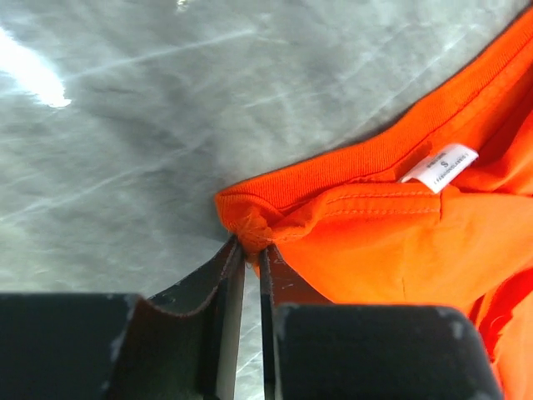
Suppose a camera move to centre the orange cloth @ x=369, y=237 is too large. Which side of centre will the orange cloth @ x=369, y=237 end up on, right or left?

left

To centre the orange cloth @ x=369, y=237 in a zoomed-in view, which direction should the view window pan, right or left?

right

